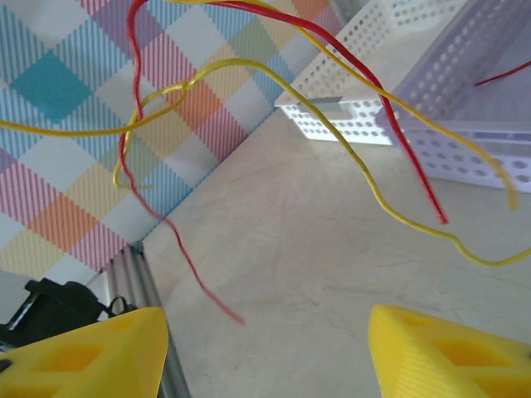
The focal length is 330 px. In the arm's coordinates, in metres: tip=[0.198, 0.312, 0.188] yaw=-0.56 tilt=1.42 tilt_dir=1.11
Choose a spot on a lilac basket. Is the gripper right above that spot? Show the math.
Lilac basket: at (485, 41)
Spot straight below the gripper: below the image
Gap right in the image: about 0.209 m
Gap up in the image: about 0.342 m
Image right, in the arm's axes = (cos(yaw), sin(yaw)) = (cos(-0.56), sin(-0.56)) = (0.847, -0.531)
Image up, in the arm's axes = (-sin(yaw), cos(yaw)) = (0.531, 0.847)
Move = gap right * image right + gap up * image up = 0.209 * (0.847, -0.531) + 0.342 * (0.531, 0.847) = (0.359, 0.179) m
Goal = tip + move = (0.198, 0.312) + (0.359, 0.179) = (0.557, 0.491) m
Length of the move = sqrt(0.359^2 + 0.179^2) = 0.401 m
Lined up (within 0.02 m)? 0.401 >= 0.02, so no
